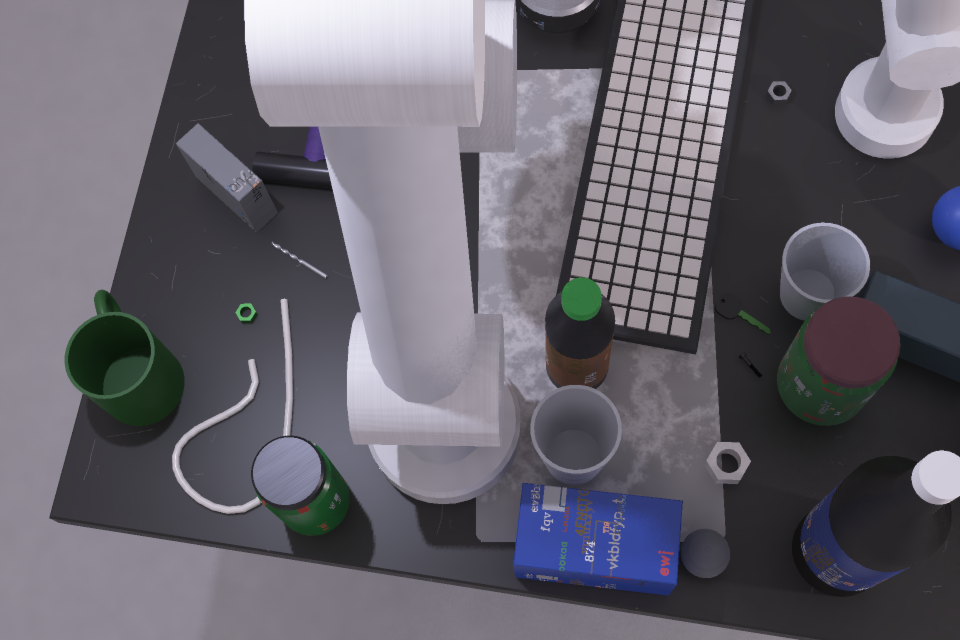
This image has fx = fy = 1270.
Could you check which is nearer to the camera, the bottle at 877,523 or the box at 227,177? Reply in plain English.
Of the box at 227,177 and the bottle at 877,523, the one nearer the lens is the bottle.

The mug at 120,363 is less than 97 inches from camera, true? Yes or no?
Yes

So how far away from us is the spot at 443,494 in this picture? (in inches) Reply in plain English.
The distance from the camera to the spot at 443,494 is 41.3 inches.

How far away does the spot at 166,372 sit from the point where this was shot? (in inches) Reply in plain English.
Seen from the camera, the spot at 166,372 lies at a depth of 42.4 inches.

